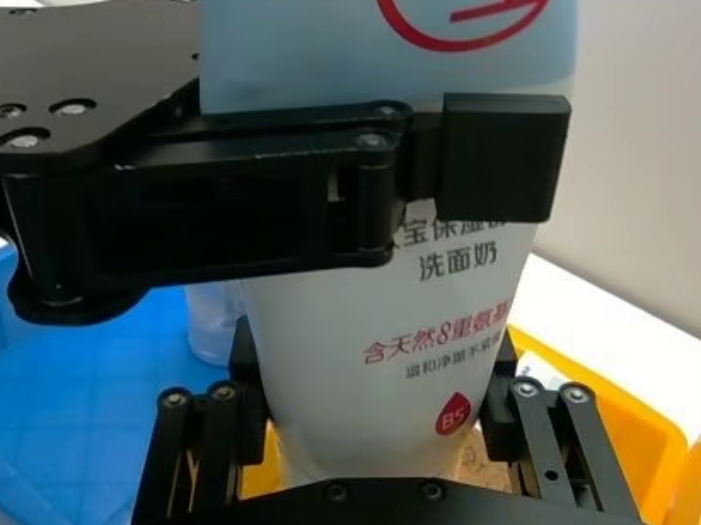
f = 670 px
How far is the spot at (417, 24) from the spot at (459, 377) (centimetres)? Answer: 7.8
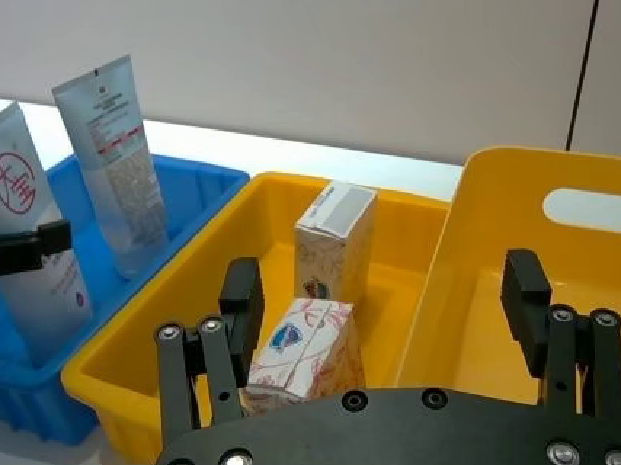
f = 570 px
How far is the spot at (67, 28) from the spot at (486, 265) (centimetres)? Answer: 54.5
